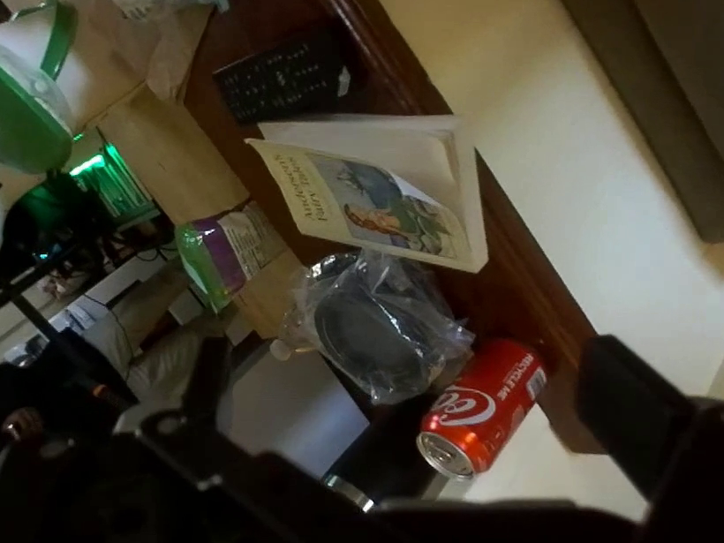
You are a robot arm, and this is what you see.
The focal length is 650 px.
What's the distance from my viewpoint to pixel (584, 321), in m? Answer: 0.561 m from the camera.
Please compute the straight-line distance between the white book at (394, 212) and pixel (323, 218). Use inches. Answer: Estimated: 3.7 in.
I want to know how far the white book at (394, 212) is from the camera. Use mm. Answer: It's roughly 533 mm from the lens.
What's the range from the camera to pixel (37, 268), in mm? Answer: The camera is 1499 mm from pixel (37, 268).
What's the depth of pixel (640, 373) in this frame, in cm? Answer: Somewhere near 14.4 cm.
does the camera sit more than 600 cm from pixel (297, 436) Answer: no
